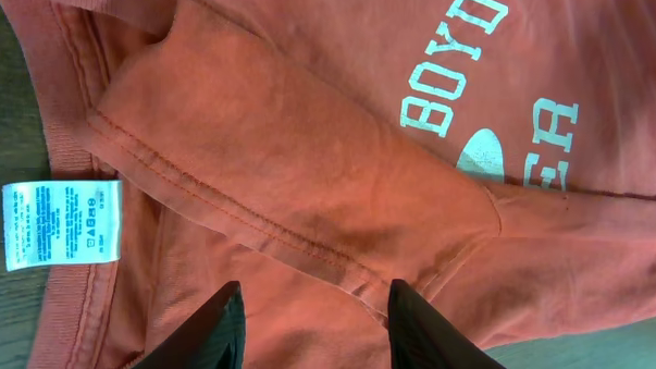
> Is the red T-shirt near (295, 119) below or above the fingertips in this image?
above
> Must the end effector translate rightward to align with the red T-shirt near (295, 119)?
no
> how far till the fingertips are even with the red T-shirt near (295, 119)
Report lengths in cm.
8.8 cm
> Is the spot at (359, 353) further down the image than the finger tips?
yes
